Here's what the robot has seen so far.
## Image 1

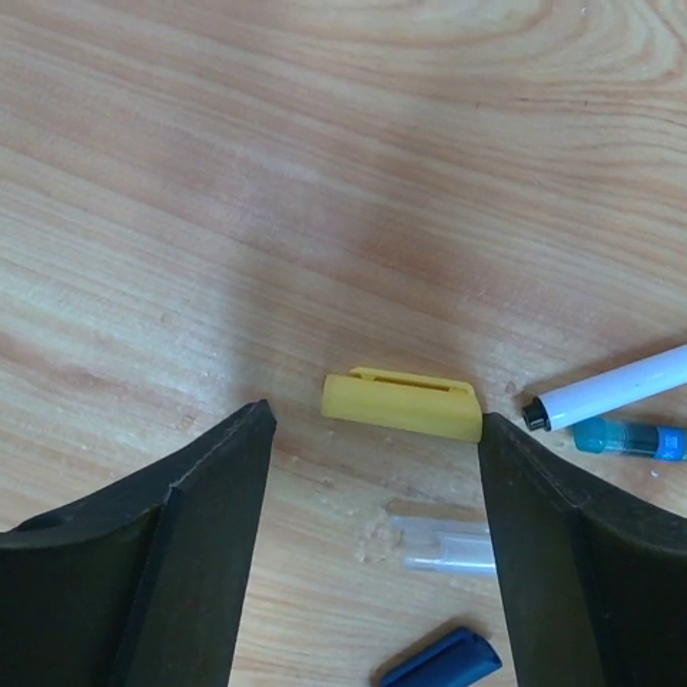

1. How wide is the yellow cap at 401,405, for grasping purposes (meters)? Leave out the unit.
0.014
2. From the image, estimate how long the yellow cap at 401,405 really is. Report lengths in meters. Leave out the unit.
0.041
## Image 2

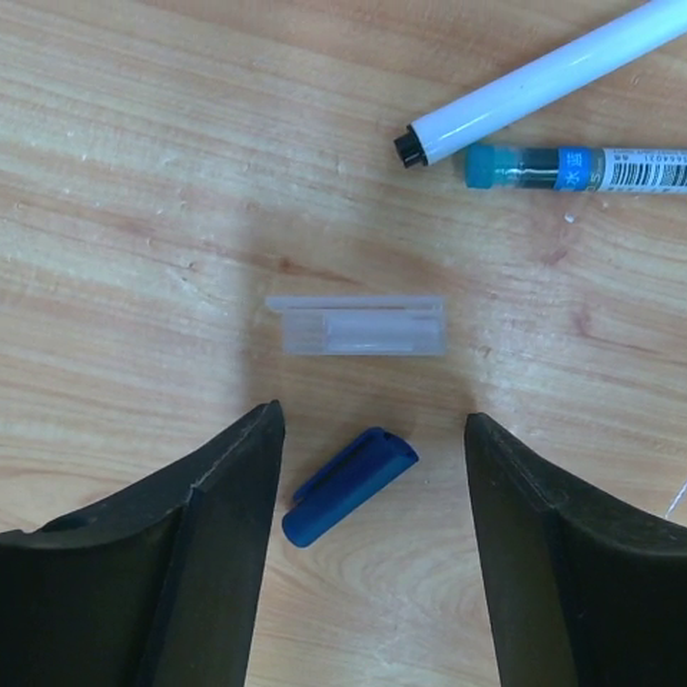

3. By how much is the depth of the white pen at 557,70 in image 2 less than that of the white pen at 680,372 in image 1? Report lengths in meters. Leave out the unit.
0.025
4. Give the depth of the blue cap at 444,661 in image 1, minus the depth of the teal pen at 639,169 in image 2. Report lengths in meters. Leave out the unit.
0.042
